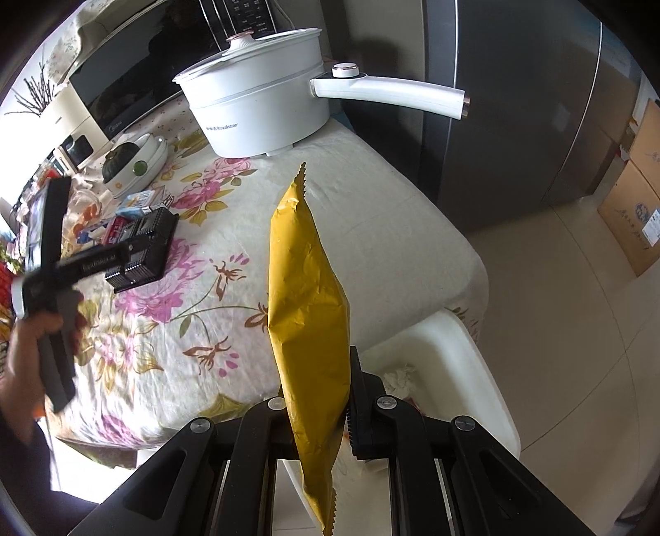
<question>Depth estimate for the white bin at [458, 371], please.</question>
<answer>26.4 cm</answer>
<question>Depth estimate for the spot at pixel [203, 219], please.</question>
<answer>30.2 cm</answer>
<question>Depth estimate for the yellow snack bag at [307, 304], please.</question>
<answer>7.6 cm</answer>
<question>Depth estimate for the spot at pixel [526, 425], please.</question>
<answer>36.5 cm</answer>
